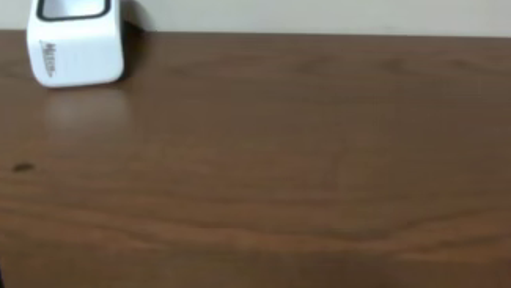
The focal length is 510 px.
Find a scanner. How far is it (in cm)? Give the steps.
Pixel: (77, 25)
Endpoints: (27, 30), (120, 24)
Apparent span = sqrt((120 - 27)**2 + (30 - 24)**2) = 93 px
Physical span ~ 8.7 cm
Depth = focal length * physical span / apparent span = 510 * 8.7 / 93 = 47.7 cm
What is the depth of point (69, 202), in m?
0.364
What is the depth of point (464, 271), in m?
0.304
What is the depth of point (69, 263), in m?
0.315
